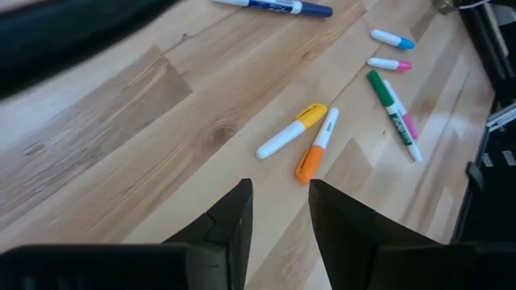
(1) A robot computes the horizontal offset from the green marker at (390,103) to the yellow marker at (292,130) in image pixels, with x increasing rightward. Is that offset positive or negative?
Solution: negative
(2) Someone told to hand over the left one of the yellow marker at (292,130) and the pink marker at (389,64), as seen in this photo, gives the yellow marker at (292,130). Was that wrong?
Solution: no
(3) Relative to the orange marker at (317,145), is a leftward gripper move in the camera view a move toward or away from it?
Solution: away from
